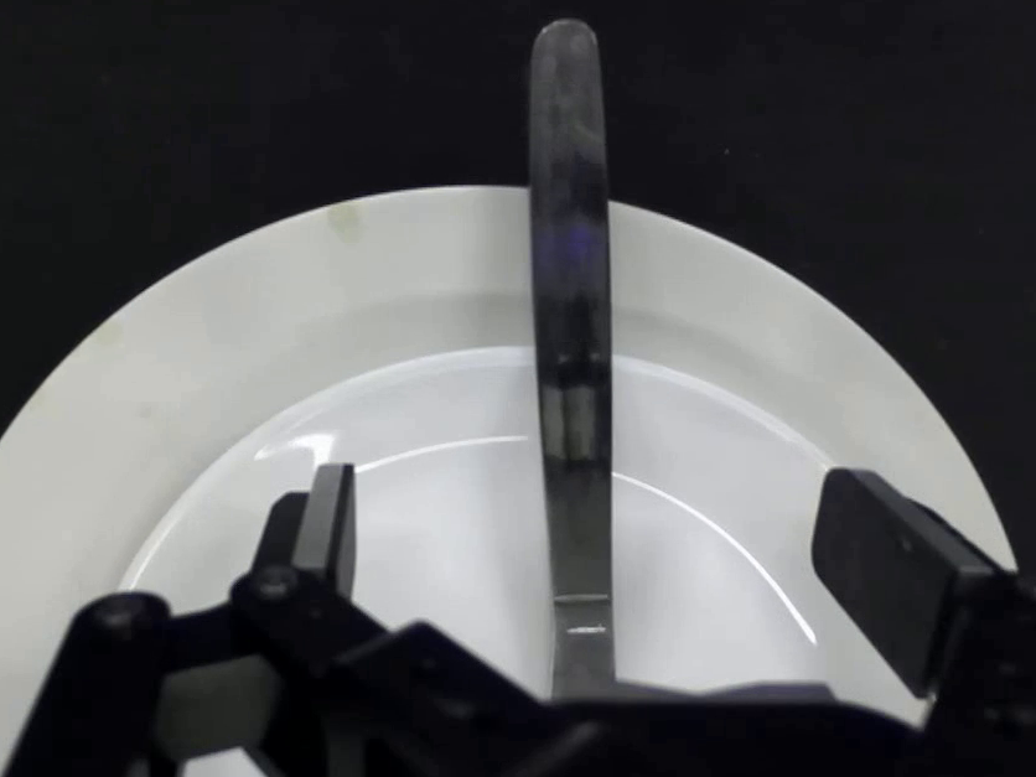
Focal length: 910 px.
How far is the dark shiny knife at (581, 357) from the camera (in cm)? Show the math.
Real span ≈ 1.4 cm
Opposite edges: (537, 359), (610, 357)
Span in the image = sqrt((610 - 537)^2 + (359 - 357)^2) = 73 px
Depth = focal length * real span / span in the image = 910 * 1.4 / 73 = 17.5 cm
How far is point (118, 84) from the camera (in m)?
0.195
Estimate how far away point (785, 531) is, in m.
0.191
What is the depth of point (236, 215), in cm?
19.9
